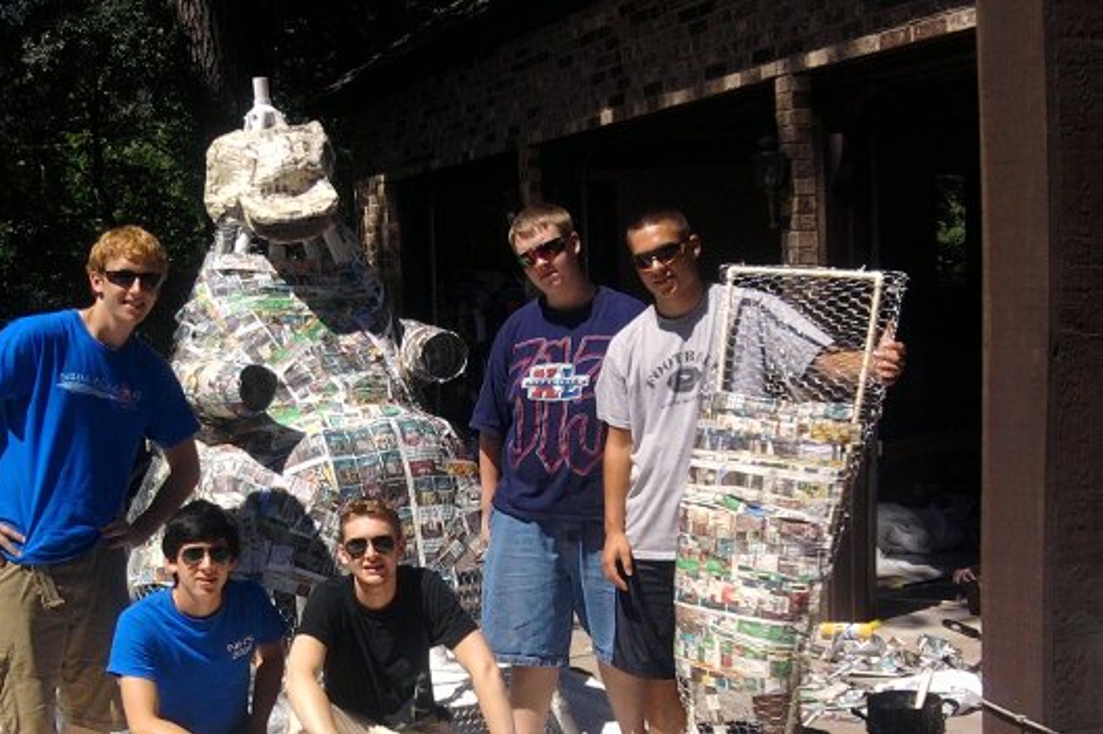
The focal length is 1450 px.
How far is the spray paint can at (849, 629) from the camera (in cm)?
580.7
